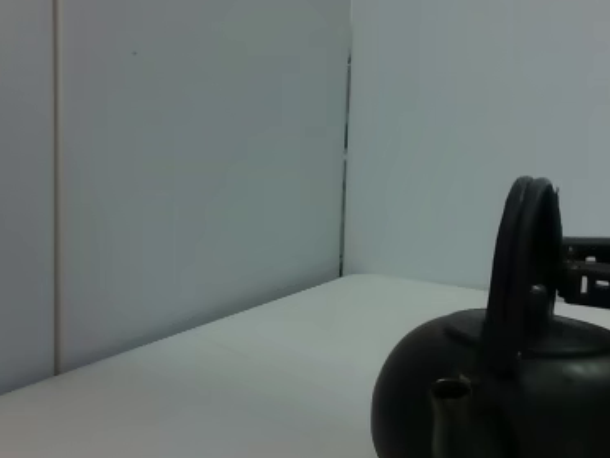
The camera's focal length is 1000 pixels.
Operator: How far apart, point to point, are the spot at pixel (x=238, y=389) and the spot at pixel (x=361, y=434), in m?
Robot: 0.101 meters
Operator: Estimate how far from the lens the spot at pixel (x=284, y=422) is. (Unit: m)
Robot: It's about 0.583 meters away.
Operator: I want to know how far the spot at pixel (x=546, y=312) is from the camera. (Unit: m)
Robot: Maybe 0.448 meters.
